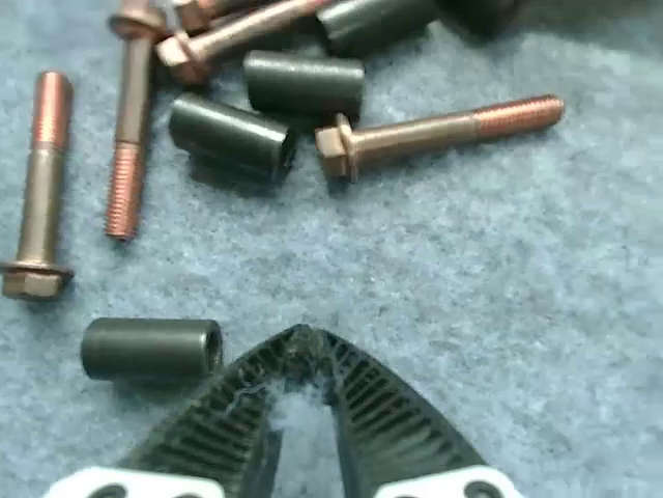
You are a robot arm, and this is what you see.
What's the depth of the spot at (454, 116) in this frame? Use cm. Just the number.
13.8

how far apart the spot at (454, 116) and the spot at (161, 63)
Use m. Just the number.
0.096

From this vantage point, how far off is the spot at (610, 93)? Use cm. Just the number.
14.6

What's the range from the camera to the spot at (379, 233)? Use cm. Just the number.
14.3

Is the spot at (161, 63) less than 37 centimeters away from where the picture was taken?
Yes.

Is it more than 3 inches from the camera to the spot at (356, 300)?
Yes.

